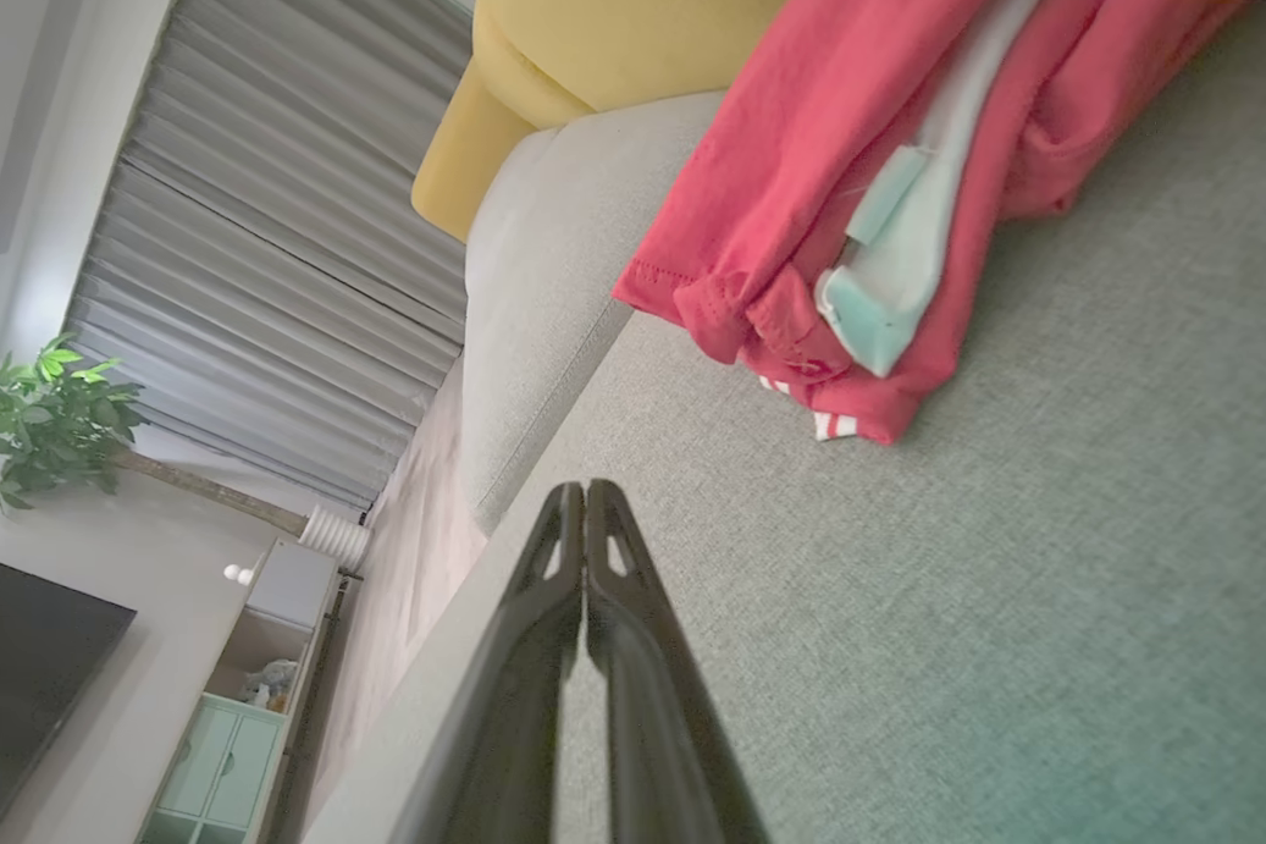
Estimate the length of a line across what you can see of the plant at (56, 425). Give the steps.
True span: about 67.6 cm
Opposite edges: (42, 349), (67, 482)
Span in the image = sqrt((67 - 42)^2 + (482 - 349)^2) = 135 px
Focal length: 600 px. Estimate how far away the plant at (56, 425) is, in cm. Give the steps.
Distance = focal length * true span / span in the image = 600 * 67.6 / 135 = 300.4 cm
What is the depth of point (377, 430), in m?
3.978
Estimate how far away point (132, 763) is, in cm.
217.1
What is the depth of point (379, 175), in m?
3.314
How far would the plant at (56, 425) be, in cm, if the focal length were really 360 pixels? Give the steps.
Distance = focal length * true span / span in the image = 360 * 67.6 / 135 = 180.3 cm
